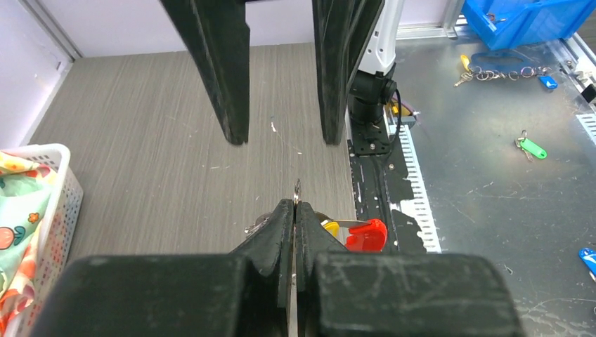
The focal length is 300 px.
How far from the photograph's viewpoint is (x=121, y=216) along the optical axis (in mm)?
559

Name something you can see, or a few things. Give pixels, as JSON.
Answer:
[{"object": "spare chain", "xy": [506, 70]}, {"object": "yellow key", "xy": [329, 227]}, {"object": "red tag", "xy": [365, 235]}]

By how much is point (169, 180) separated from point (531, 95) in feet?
2.56

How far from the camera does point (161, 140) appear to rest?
0.65 metres

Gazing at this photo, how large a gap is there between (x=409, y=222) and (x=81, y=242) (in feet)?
1.90

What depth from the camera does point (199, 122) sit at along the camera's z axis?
0.67m

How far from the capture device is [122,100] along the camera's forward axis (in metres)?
0.73

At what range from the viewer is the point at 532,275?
1.496 feet

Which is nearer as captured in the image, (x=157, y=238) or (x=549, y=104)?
(x=157, y=238)

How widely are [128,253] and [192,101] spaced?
14.20 inches

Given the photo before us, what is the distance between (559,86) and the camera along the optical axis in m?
0.65

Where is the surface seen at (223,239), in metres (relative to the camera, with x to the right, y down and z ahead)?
(-0.129, 0.120, 0.523)

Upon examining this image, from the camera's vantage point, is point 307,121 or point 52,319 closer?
point 52,319

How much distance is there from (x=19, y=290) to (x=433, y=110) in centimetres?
73.6

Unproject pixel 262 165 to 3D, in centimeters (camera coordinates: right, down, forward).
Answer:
(-6.9, -1.0, 60.0)

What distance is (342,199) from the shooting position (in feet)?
1.80

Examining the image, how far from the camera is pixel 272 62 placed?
0.76 m

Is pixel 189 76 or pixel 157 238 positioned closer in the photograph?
pixel 157 238
